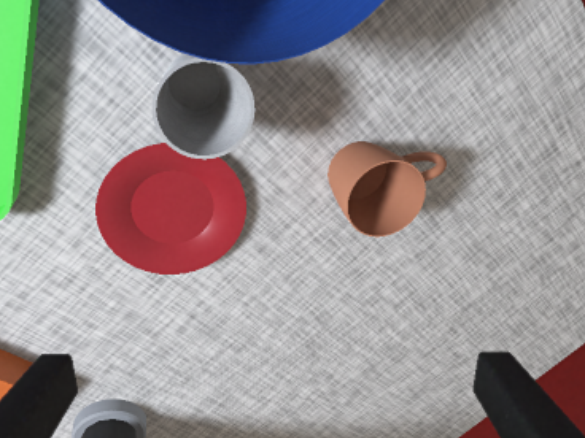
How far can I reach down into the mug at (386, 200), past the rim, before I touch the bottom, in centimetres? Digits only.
7
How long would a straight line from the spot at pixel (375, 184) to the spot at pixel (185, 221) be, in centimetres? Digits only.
21
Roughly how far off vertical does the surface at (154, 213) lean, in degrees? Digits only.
90
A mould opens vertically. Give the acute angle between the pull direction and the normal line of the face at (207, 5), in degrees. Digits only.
74
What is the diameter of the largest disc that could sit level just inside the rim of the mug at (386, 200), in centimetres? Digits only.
8
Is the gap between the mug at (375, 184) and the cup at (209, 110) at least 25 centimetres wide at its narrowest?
No.
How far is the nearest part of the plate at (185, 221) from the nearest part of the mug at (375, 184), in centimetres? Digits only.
9
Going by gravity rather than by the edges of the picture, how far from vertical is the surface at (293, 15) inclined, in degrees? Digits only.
12
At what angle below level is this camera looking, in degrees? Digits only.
58
